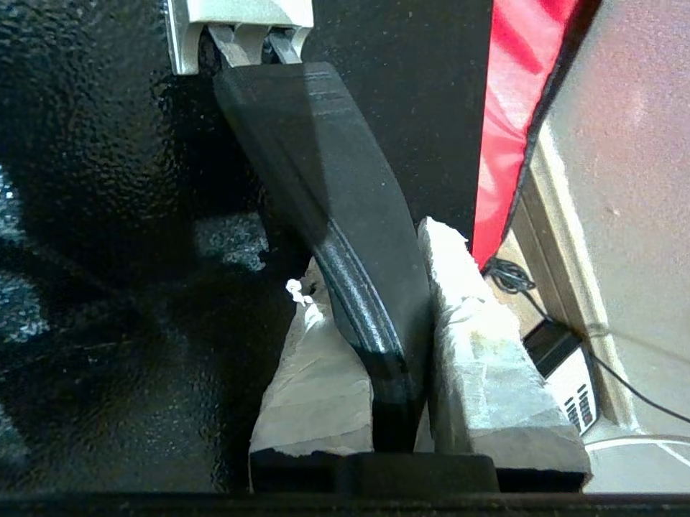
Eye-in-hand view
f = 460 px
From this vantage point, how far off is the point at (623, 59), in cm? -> 25.8 cm, roughly.
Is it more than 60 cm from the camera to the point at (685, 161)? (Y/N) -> N
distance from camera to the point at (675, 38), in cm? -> I'd estimate 22.9 cm.
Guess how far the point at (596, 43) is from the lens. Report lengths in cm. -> I'd say 26.4 cm.
